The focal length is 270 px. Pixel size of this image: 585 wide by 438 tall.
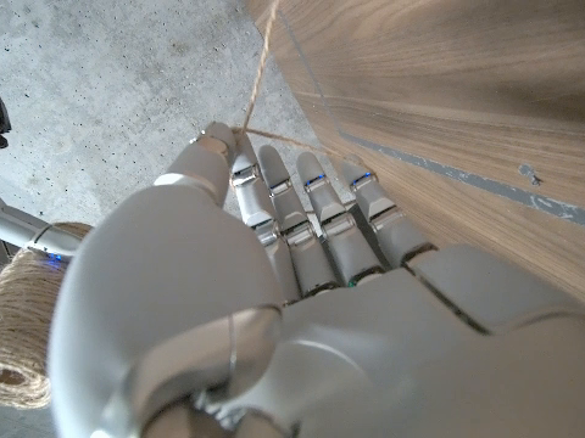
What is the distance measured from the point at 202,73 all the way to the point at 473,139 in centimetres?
65.0

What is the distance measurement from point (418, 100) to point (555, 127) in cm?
13.8

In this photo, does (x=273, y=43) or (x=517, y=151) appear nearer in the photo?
(x=517, y=151)

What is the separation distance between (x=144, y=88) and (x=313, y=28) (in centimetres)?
47.0

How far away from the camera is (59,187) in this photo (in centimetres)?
70.1

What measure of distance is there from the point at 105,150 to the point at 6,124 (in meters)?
0.522

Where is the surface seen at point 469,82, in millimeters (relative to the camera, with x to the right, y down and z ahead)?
(152, -108, 238)

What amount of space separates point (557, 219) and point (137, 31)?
0.817m

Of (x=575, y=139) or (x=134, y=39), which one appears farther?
(x=134, y=39)

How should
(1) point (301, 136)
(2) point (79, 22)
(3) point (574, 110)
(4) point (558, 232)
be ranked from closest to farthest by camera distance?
(3) point (574, 110) < (4) point (558, 232) < (2) point (79, 22) < (1) point (301, 136)

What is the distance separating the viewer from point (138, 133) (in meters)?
0.707

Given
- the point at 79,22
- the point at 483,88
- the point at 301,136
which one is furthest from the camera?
the point at 301,136

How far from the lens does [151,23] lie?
63.7 centimetres

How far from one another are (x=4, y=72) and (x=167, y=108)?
328 millimetres

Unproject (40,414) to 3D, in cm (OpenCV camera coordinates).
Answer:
(-89.5, 63.9, 93.6)

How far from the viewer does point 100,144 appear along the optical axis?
69.2 cm

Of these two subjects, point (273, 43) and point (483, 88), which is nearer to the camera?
point (483, 88)

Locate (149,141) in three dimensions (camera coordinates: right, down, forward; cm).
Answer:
(-38.2, -18.8, 72.1)

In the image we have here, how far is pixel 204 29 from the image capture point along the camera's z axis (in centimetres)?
67.0

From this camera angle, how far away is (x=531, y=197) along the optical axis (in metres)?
0.255

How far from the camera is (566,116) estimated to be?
18.8 centimetres

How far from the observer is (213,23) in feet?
2.200

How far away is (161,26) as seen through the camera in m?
0.643
